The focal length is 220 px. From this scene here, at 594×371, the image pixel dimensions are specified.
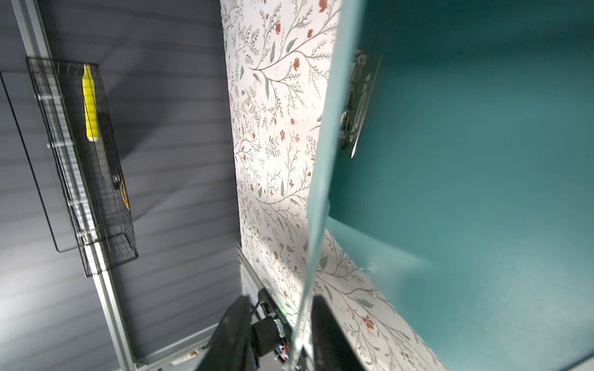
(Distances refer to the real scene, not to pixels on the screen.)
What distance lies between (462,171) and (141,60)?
648 mm

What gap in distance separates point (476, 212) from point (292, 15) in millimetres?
297

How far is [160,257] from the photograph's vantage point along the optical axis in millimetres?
626

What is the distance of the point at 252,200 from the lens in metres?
0.555

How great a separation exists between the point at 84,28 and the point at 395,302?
2.374 ft

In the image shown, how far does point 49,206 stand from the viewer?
17.72 inches

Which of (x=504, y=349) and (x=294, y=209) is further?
(x=294, y=209)

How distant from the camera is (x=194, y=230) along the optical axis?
0.660m

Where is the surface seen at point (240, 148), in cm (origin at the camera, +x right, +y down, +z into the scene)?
(-14.9, -9.1, 56.2)

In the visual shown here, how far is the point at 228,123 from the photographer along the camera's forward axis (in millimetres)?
639

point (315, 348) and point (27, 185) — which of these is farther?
point (27, 185)

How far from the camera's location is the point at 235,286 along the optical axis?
2.599ft

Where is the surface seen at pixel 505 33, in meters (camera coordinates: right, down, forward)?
(0.118, -0.081, 0.134)

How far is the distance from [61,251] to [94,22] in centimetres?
49.0

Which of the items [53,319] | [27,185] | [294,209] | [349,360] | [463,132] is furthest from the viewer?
[53,319]

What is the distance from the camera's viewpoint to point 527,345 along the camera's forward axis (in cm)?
15.3

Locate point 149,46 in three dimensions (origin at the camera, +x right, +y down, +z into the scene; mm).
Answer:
(-355, -311, 496)

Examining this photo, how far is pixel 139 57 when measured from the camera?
490 millimetres

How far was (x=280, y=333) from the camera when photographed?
1.612ft

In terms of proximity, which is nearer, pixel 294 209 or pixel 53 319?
pixel 294 209

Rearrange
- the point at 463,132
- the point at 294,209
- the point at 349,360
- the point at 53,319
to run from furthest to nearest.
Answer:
the point at 53,319, the point at 294,209, the point at 463,132, the point at 349,360

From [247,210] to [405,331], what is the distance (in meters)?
0.456

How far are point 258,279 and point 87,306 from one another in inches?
17.77
